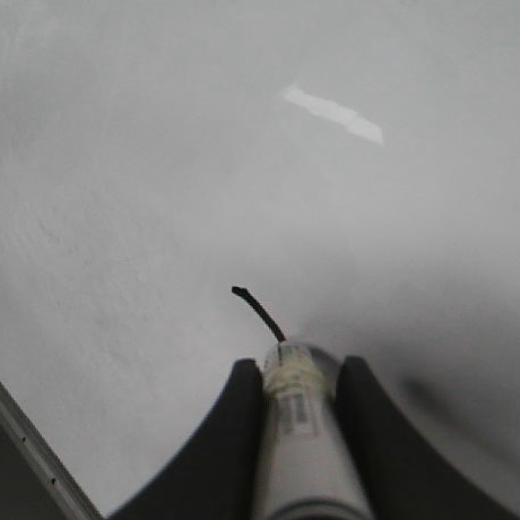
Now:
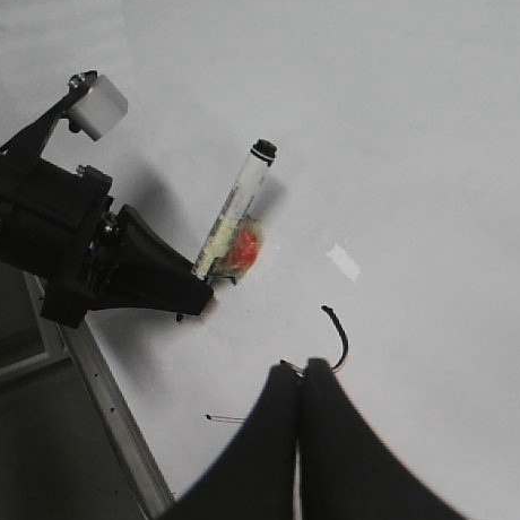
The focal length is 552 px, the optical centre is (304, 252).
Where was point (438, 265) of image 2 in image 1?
[359, 138]
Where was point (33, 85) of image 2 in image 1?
out of view
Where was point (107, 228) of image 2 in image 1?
moved
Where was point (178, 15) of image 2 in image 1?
out of view
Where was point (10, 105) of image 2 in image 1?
out of view
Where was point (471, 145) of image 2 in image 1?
out of view
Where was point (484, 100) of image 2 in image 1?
out of view
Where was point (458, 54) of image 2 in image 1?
out of view
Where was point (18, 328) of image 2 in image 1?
hidden
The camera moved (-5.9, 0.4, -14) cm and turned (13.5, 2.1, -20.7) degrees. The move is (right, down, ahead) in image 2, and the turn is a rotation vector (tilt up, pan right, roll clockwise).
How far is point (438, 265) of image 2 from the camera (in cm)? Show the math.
Same point in image 1: (359, 138)
Lens distortion: small
Corrected for the turn = (359, 138) rotated by (-13.5, -2.1, 20.7) degrees = (351, 290)
Disparity in x = 351 − 438 = -87 px
Pixels from centre = 351 − 304 = 47 px
Depth = (focal length × move right − pixels from centre × move ahead) ÷ disparity = (552 × (-5.9) − 47 × (-14)) ÷ (-87) = (-3256.8 − (-658)) ÷ (-87) = -2598.8 ÷ (-87) = 29.9 cm
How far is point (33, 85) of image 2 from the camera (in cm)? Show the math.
Same point in image 1: out of view, so can't triangulate
Depth by eye ≈ 57.4 cm
